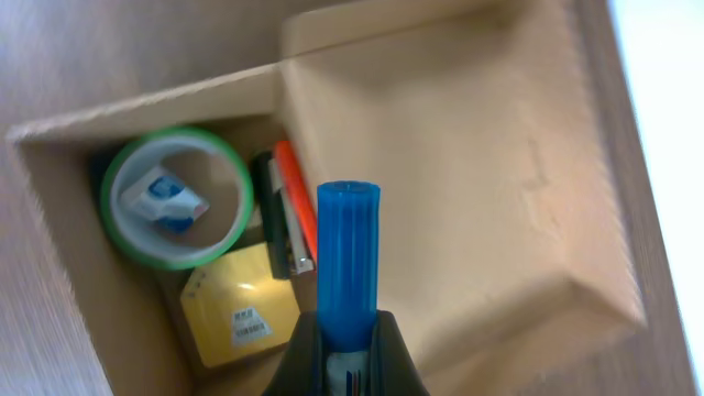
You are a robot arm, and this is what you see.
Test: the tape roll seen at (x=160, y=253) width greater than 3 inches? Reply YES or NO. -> YES
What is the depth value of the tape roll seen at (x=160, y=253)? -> 0.229 meters
